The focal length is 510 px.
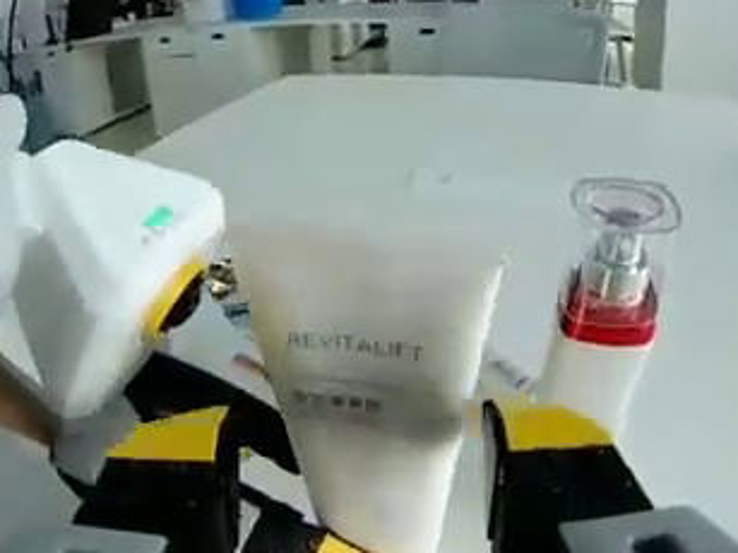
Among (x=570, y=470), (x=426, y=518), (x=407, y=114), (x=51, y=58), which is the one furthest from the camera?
(x=51, y=58)

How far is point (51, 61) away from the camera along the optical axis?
287.9 cm

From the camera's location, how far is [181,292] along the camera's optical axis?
0.121 metres

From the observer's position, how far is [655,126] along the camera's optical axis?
0.718m

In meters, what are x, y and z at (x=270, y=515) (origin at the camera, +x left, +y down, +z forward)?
(0.031, 0.080, 0.152)

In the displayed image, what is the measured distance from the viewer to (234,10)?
2.575 metres

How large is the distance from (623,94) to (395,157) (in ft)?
1.868

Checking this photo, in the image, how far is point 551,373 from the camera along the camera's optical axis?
18.8 cm

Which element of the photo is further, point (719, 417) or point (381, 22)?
point (381, 22)

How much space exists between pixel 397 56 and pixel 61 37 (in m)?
2.536

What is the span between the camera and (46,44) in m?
2.879

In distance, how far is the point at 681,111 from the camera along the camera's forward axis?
78.8cm

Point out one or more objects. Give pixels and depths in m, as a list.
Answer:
- upright white REVITALIFT squeeze tube (366,395): 0.119 m

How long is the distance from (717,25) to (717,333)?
99.59 inches

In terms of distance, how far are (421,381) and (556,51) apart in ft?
3.798

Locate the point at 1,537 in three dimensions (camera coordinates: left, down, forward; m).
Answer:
(0.203, 0.162, 0.203)

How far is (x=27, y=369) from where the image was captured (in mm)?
102

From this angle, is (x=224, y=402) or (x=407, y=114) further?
(x=407, y=114)
